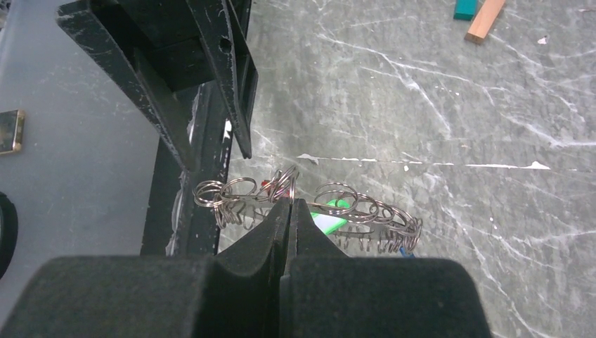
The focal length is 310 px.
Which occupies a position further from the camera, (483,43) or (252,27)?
(252,27)

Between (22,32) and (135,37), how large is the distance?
0.60 m

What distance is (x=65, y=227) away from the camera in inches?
18.90

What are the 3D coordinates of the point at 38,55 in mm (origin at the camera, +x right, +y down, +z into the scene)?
(-495, -209, 563)

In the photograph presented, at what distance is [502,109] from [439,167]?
0.386 feet

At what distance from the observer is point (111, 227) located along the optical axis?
46.5 cm

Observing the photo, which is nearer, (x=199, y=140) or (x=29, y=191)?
(x=199, y=140)

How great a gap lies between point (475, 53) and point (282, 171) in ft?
1.05

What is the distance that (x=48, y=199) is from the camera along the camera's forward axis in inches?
19.52

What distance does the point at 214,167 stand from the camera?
45.9 cm

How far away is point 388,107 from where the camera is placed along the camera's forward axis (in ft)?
1.43

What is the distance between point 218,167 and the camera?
18.03 inches

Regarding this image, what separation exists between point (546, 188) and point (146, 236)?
550 mm

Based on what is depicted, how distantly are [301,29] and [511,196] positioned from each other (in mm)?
383

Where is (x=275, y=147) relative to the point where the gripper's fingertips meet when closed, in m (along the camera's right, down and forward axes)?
(-0.035, -0.048, 0.302)

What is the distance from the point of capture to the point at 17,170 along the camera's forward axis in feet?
1.70

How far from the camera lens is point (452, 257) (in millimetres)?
382

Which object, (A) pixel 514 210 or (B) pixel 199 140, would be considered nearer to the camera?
(A) pixel 514 210

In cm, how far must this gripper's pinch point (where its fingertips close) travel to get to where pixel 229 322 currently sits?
10.7

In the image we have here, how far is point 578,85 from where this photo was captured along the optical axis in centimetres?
39.8

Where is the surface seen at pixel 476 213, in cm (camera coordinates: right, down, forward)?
(22.1, 5.8, 38.8)

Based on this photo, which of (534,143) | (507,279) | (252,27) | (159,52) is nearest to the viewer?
(159,52)

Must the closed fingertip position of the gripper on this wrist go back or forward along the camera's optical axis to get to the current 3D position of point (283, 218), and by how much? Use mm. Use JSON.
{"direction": "back", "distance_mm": 36}

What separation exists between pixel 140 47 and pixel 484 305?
17.47 inches

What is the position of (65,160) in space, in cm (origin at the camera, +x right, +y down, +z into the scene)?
(-39.8, -1.2, 50.5)

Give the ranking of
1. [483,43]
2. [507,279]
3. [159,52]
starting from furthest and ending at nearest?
[483,43] > [507,279] > [159,52]

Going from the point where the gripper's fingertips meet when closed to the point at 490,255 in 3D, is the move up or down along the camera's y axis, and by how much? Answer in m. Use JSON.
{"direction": "down", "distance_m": 0.090}
